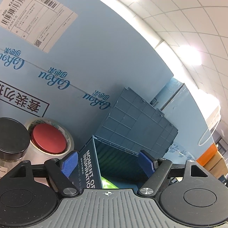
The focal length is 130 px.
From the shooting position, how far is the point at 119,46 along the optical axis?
192 mm

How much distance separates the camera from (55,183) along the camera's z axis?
0.06m

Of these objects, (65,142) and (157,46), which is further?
(157,46)

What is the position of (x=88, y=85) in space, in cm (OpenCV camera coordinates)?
(-4.3, -4.9, 21.8)

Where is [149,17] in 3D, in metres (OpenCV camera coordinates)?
(1.010, -2.660, 2.805)

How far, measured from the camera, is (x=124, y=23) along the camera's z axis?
0.561ft

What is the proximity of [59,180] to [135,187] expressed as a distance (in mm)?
314

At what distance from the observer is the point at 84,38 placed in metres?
0.17

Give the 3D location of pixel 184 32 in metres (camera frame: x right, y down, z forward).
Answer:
(1.655, -1.924, 2.320)

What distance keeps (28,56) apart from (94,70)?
112 mm

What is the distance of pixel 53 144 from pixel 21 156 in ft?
0.24

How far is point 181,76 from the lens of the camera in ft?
13.94

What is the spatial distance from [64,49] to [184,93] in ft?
0.82

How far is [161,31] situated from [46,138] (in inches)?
163.19

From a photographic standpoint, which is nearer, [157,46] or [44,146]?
[44,146]

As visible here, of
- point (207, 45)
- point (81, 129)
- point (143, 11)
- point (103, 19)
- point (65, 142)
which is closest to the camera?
point (103, 19)

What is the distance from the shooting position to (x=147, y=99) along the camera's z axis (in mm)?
271

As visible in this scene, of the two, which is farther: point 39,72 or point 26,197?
point 39,72

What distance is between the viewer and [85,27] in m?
0.16

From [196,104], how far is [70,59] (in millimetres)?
312

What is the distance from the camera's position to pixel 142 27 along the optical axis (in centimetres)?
329.1

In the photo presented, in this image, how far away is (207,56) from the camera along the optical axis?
233.7 cm

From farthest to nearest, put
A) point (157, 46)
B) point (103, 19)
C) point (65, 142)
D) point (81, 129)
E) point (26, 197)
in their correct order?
point (157, 46)
point (81, 129)
point (65, 142)
point (103, 19)
point (26, 197)
